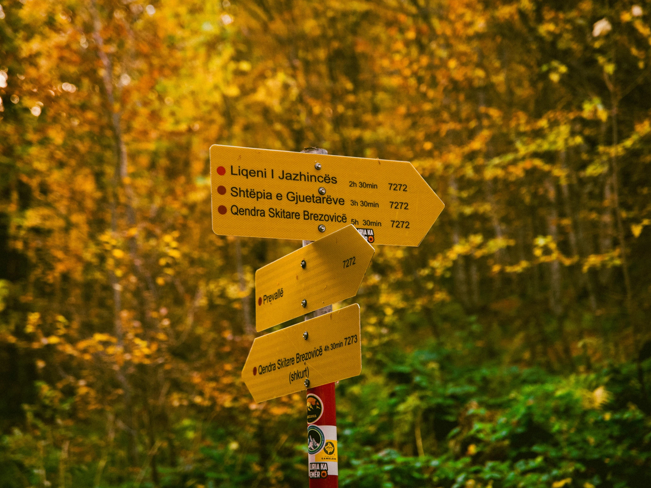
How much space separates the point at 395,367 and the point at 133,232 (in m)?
4.29

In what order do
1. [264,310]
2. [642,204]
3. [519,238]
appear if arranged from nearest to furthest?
[264,310] → [642,204] → [519,238]

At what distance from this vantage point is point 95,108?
9.21m

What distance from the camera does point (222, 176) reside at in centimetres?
261

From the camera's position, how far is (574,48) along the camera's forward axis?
8.15 metres

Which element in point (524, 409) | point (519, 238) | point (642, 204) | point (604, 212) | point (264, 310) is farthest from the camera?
point (519, 238)

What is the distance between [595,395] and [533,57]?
5.75m

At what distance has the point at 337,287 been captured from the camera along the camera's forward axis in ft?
8.09

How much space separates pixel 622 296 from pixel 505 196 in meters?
3.74

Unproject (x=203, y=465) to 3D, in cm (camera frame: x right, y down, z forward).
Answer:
(-161, 295, 756)

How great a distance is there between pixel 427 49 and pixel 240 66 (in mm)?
3888

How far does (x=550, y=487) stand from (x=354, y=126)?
942 cm

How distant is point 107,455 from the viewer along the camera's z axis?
318 inches

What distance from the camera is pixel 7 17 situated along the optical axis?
1036cm

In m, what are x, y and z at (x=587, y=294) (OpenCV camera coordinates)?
(5.60, 1.09, 12.13)

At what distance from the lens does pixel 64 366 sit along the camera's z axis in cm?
1313

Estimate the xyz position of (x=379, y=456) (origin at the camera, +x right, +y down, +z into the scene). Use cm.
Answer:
(62, 242, 646)

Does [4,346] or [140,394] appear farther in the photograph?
[4,346]

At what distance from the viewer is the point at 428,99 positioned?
1258 centimetres

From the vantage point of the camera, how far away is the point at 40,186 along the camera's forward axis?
38.8ft

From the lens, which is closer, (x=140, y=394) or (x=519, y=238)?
(x=140, y=394)

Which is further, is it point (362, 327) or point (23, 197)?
point (23, 197)

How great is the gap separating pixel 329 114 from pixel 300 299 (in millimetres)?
9812
